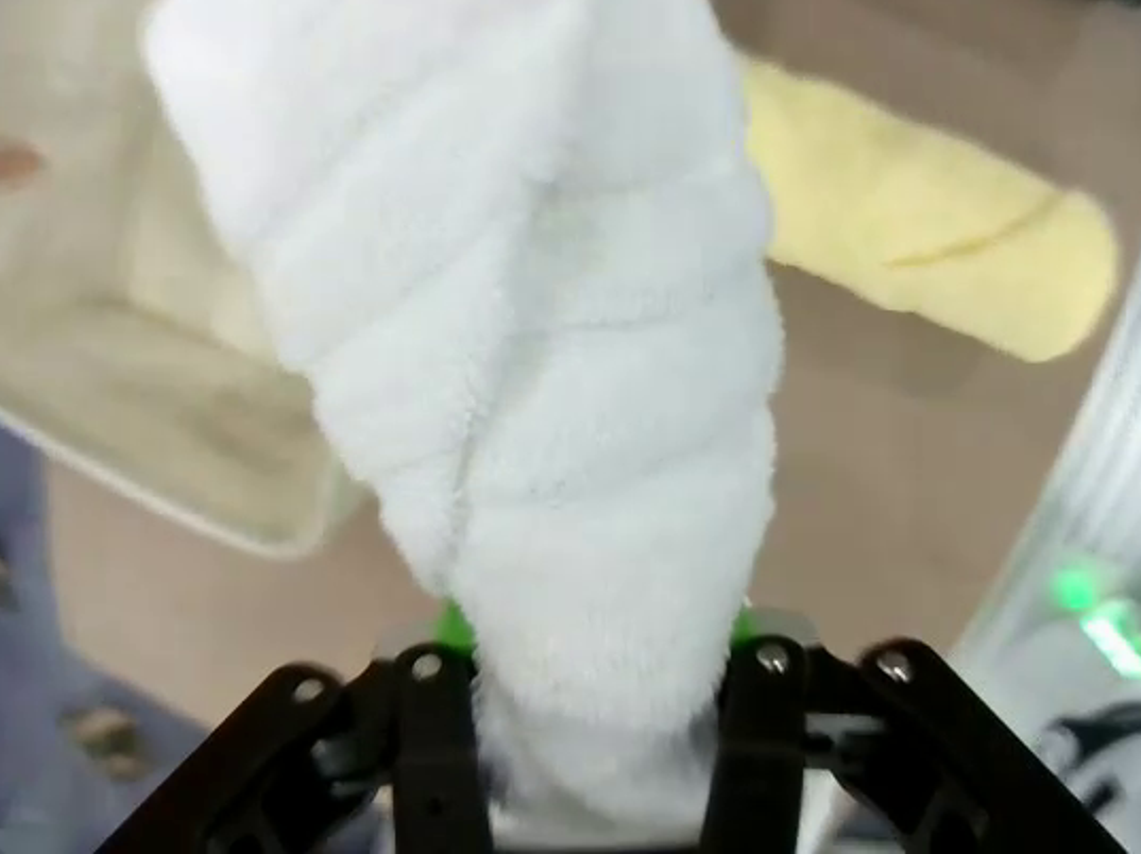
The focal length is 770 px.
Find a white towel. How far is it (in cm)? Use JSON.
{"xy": [457, 120], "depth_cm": 7.8}
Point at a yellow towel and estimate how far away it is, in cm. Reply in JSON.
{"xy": [895, 211], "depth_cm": 27.4}
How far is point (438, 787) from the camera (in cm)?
8.2
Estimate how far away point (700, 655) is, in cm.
10.2
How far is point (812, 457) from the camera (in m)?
0.38
